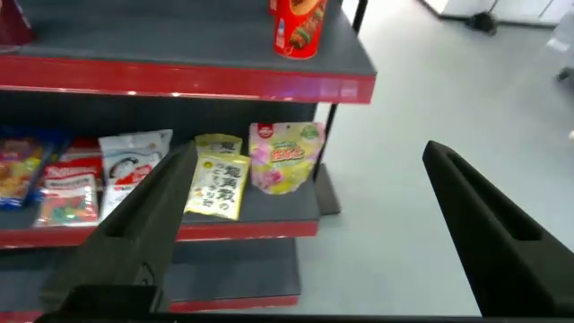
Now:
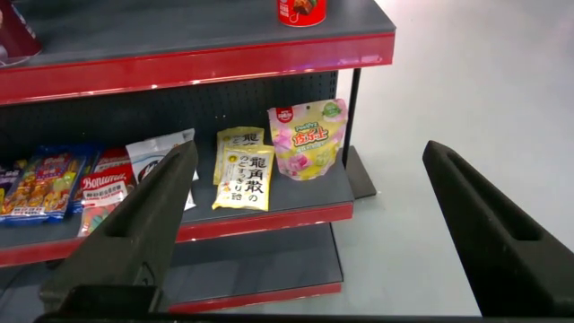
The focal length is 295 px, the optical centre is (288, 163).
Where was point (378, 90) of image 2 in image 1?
[353, 112]
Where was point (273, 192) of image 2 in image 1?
[245, 202]
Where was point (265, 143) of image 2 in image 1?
[241, 153]
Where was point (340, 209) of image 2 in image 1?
[305, 225]
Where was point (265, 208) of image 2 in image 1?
[235, 217]
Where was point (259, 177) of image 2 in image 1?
[232, 186]
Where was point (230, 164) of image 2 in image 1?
[204, 170]
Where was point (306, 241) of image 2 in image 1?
[269, 252]
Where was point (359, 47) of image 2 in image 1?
[343, 85]
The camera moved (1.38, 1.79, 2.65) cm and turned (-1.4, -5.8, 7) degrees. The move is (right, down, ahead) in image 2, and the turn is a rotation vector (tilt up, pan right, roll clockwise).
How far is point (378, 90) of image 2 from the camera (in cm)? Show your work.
In image 1: (353, 112)
Lens distortion: small
Without the rotation = (353, 112) rotated by (1.4, 5.8, -7) degrees = (378, 93)
Parallax in y = 93 - 90 = 3 px, too small to triangulate
Depth: about 172.5 cm
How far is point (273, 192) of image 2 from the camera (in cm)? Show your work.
In image 1: (245, 202)
Lens distortion: small
Without the rotation = (245, 202) rotated by (1.4, 5.8, -7) degrees = (280, 197)
Parallax in x = 280 - 273 = 7 px, too small to triangulate
Depth: about 73.0 cm
